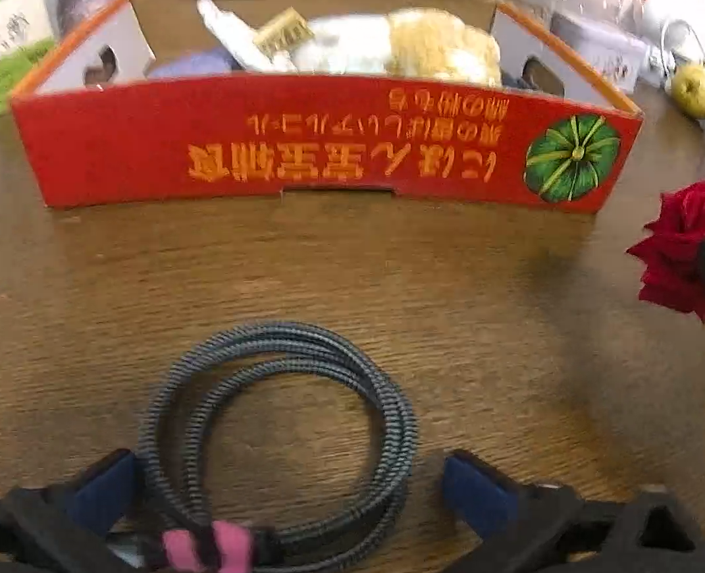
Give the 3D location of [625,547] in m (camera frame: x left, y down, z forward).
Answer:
(-0.049, 0.042, 0.066)

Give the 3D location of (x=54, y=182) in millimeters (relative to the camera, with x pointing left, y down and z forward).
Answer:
(149, -57, 213)

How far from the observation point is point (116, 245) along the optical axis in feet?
0.695

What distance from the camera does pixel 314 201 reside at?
244 millimetres

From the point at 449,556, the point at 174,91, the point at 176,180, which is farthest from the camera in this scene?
the point at 176,180

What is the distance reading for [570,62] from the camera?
283mm

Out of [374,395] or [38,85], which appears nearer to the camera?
[374,395]

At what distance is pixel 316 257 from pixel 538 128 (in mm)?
127

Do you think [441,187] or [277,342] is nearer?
[277,342]

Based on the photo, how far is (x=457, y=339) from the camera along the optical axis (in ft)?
0.633

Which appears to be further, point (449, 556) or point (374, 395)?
point (374, 395)

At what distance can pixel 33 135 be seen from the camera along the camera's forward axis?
19.0cm

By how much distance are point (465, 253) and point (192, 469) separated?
0.508 ft

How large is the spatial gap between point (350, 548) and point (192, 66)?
257mm

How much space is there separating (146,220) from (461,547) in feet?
0.652

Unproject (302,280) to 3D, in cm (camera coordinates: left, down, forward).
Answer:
(2.1, -0.2, 20.6)

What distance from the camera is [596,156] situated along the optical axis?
237mm

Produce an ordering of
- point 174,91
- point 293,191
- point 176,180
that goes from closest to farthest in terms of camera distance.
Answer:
point 174,91 < point 176,180 < point 293,191

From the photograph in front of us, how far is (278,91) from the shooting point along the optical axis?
0.649 feet

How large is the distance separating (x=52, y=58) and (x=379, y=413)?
24.8 centimetres

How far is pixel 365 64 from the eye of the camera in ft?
0.880

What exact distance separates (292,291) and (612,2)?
22.07 inches

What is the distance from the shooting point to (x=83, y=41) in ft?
0.822
